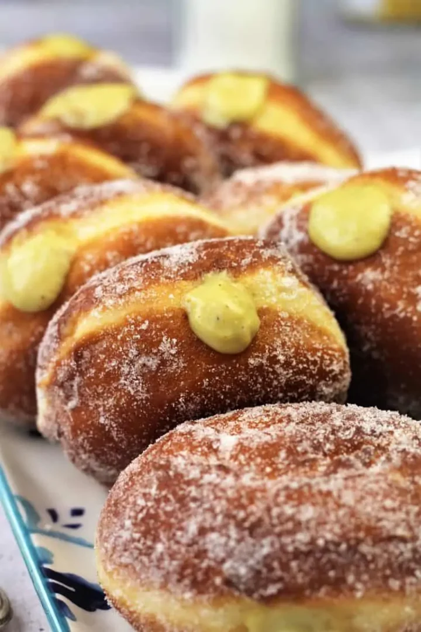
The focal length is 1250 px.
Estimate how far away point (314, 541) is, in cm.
29.1
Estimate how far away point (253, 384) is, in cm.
34.4
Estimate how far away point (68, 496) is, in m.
0.387
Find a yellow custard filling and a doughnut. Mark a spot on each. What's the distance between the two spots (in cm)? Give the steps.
Yellow custard filling: pixel (90, 104), depth ≈ 50.6 cm
Doughnut: pixel (183, 348), depth ≈ 34.1 cm
Difference in the image plane ≈ 10.3 cm
Depth difference = 50.6 - 34.1 = 16.5 cm
Distance = √(difference in the image plane² + depth difference²) = √(10.3² + 16.5²) = 19.5 cm
